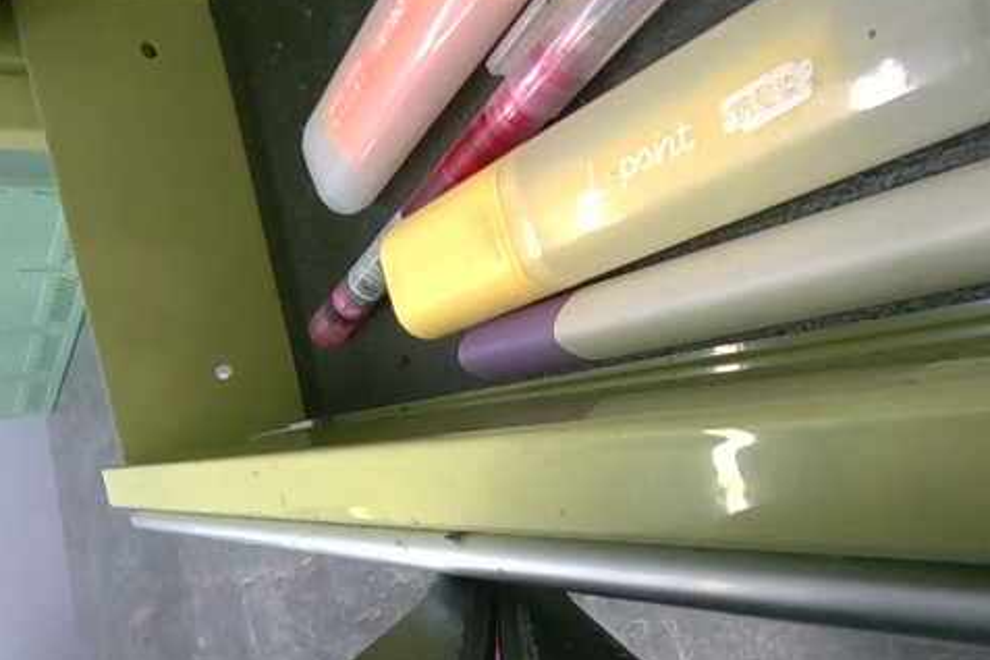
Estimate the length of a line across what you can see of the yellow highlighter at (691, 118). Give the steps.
Physical size ≈ 2.3 cm
Edges: (667, 56), (733, 221)
Apparent size = √((733 - 667)² + (221 - 56)²) = 178 px
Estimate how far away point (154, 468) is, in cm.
19.7
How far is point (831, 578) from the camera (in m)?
0.067
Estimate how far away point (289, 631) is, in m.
0.337
